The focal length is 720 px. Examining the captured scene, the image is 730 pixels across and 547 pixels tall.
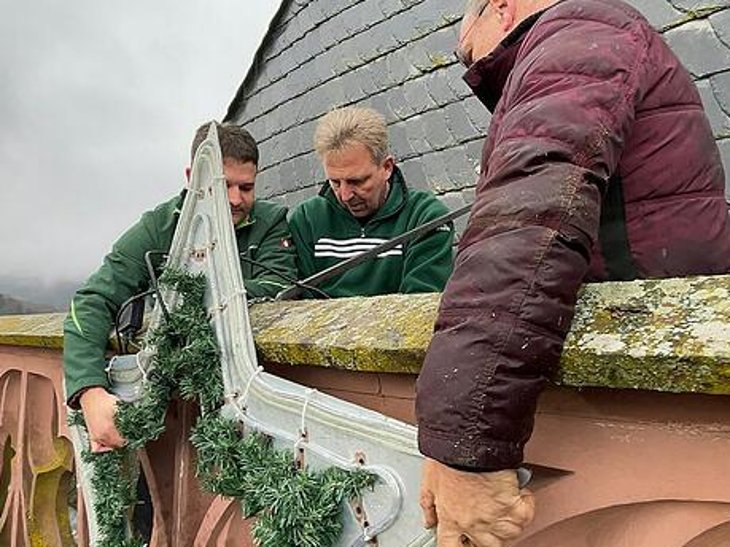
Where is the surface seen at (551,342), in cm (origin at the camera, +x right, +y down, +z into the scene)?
(23, 9, 90)

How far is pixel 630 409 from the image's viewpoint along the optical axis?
3.25ft

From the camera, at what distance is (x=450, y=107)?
344 centimetres

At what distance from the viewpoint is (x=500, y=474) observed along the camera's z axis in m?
0.94

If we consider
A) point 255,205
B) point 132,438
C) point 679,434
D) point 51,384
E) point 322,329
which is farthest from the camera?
point 51,384

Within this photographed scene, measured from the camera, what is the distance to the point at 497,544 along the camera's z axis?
3.23 feet

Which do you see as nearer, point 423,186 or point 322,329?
point 322,329

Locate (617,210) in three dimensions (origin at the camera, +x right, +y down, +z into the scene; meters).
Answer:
(0.42, -0.10, 1.19)

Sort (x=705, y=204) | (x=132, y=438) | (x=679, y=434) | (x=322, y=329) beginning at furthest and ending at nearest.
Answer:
(x=132, y=438)
(x=322, y=329)
(x=705, y=204)
(x=679, y=434)

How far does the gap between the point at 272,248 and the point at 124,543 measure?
1091 mm

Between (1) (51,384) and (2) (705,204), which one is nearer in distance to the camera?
(2) (705,204)

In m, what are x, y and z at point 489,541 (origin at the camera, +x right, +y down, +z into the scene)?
(0.17, 0.37, 0.98)

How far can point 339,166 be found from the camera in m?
2.64

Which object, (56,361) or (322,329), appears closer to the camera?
(322,329)

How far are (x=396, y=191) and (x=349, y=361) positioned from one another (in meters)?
1.50

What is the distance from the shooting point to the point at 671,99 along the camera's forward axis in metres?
1.17

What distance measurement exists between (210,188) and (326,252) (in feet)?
3.26

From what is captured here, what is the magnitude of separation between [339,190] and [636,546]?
190 cm

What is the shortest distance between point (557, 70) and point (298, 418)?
867mm

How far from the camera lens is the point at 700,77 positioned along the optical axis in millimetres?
2339

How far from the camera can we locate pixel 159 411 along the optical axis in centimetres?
201

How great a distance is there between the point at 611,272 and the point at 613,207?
11cm

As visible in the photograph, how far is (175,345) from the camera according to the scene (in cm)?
196
